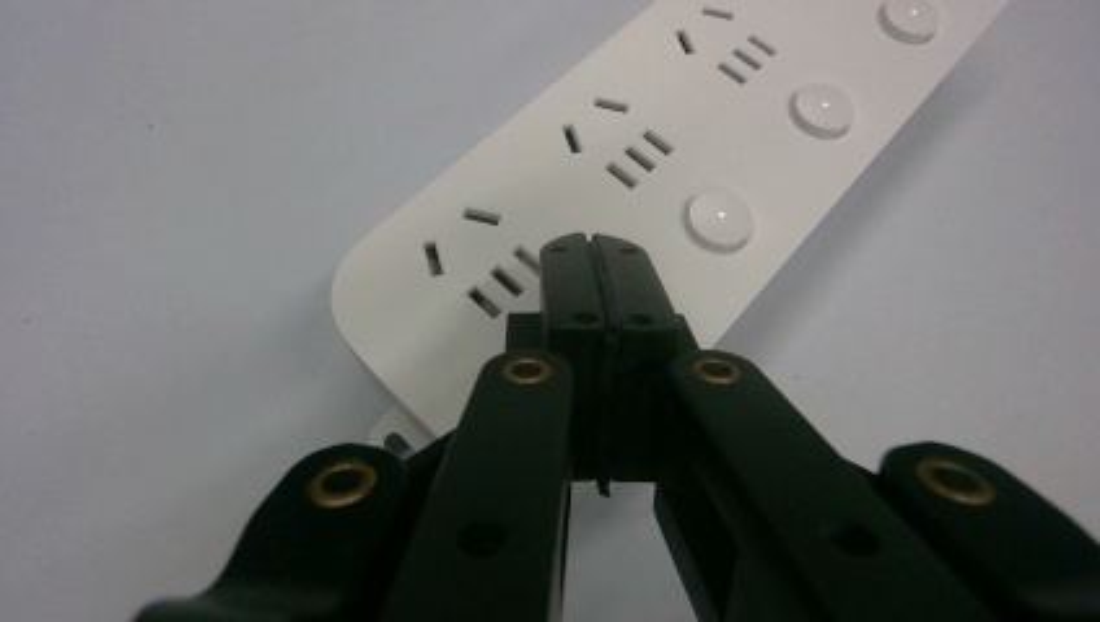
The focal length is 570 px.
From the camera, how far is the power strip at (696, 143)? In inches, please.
5.2 in.

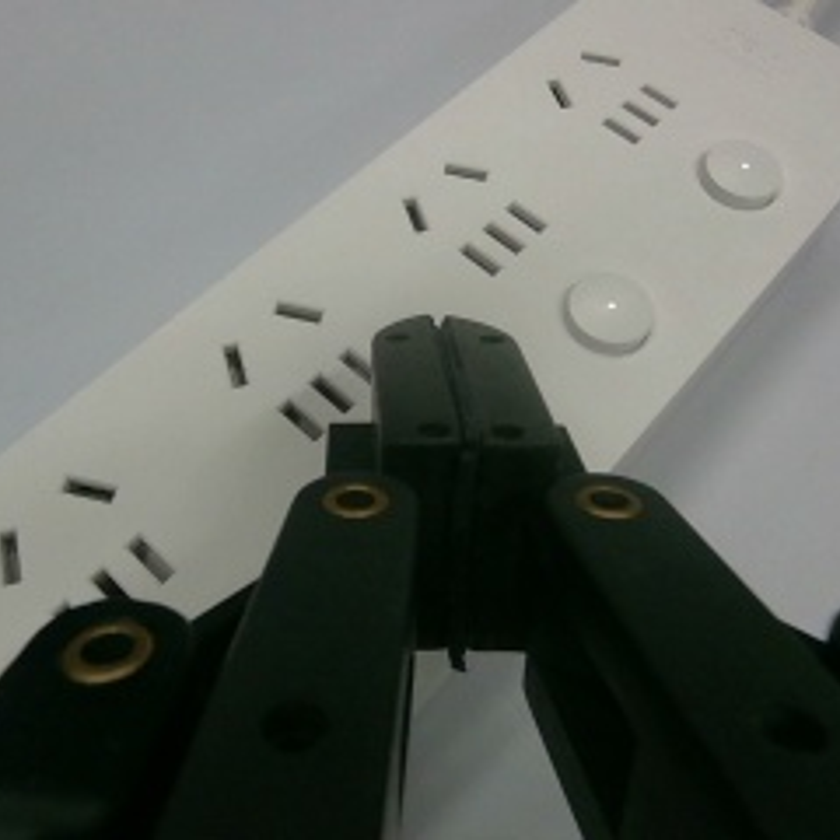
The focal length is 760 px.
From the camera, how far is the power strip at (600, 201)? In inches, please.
5.5 in.

